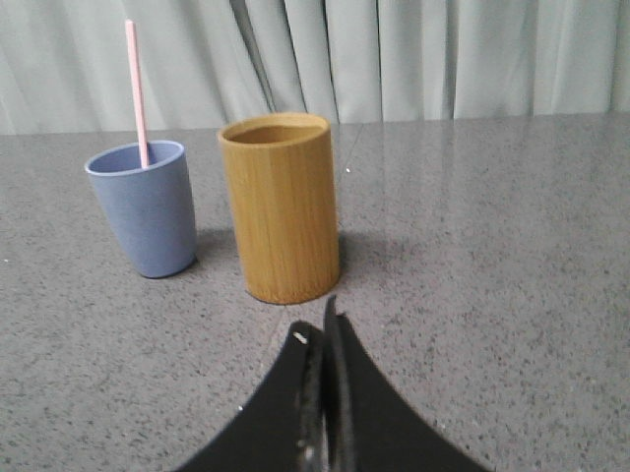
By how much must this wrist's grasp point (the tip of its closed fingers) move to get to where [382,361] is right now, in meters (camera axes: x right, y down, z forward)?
(0.042, 0.056, 0.195)

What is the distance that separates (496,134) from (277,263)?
1.464 ft

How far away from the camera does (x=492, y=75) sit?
71.2 cm

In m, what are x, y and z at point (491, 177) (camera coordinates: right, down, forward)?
(0.201, -0.053, 0.544)

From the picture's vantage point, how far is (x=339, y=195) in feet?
1.793

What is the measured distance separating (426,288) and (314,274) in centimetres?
8.8

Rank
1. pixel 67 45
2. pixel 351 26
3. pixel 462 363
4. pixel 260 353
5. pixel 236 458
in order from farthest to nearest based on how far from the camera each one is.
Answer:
pixel 67 45
pixel 351 26
pixel 260 353
pixel 462 363
pixel 236 458

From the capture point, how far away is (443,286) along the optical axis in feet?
1.228

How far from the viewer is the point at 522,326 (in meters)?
0.327

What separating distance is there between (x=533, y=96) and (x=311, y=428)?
0.757 m

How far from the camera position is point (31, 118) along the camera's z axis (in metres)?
0.917

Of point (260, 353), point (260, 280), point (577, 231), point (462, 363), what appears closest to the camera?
point (462, 363)

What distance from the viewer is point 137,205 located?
38.3cm

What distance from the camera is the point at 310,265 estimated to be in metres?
0.362

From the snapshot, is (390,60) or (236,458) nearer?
(236,458)

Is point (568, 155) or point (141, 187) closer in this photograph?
point (141, 187)

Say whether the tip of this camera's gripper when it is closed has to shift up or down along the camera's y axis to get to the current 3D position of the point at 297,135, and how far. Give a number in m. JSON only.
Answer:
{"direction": "up", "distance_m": 0.103}

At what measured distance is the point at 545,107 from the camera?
72.0cm

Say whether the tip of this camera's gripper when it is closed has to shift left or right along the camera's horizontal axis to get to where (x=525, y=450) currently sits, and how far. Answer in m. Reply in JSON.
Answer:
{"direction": "right", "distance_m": 0.105}

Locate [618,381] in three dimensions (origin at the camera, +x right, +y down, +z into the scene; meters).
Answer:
(0.175, 0.089, 0.279)

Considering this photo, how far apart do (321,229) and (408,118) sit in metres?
0.470

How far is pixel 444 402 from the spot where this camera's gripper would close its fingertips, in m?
0.191

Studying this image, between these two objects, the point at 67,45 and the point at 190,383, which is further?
the point at 67,45

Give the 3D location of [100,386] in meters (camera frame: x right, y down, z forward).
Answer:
(-0.137, 0.106, 0.318)

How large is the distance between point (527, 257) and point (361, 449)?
1.229ft

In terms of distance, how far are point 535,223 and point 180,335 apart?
1.061ft

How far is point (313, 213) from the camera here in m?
0.345
